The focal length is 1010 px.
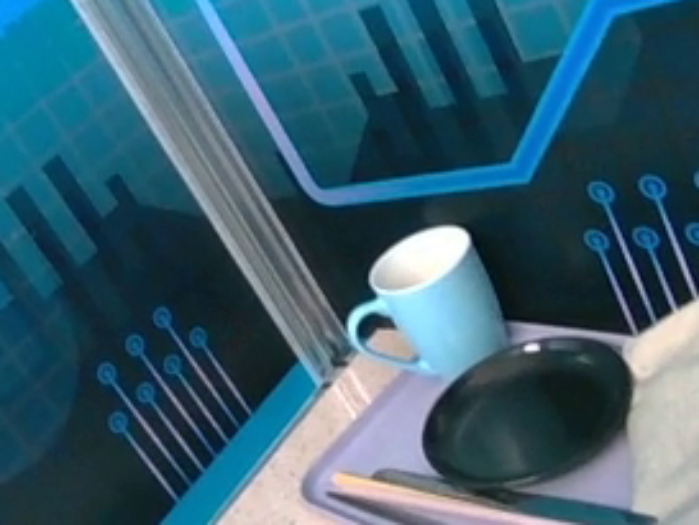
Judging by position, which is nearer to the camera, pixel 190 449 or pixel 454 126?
pixel 454 126

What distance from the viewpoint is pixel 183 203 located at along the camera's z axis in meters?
0.899

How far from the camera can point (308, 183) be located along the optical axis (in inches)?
34.54

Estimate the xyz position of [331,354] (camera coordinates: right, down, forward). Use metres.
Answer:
(-0.019, 0.090, 0.981)

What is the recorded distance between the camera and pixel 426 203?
813 millimetres

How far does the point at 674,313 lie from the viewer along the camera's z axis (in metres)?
0.699

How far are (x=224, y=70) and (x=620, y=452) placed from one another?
1.435 feet

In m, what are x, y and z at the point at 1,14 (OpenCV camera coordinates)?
(-0.280, -0.201, 0.781)

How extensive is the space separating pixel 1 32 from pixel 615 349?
529mm

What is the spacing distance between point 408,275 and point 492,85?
6.89 inches

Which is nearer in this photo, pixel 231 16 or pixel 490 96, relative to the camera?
pixel 490 96

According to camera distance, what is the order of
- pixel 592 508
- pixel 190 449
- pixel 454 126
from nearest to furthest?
pixel 592 508, pixel 454 126, pixel 190 449

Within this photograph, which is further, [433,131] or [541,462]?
[433,131]

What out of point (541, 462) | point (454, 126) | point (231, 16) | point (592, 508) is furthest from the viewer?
point (231, 16)

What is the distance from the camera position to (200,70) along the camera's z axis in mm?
864

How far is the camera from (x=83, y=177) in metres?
0.828

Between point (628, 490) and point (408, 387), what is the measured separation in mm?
231

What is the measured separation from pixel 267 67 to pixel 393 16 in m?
0.141

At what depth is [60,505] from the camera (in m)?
0.797

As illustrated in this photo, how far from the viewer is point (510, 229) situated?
30.60 inches

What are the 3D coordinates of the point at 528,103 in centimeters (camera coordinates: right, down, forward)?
(11.8, -10.7, 69.7)

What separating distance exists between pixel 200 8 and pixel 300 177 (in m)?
0.168

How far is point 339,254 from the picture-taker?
916mm
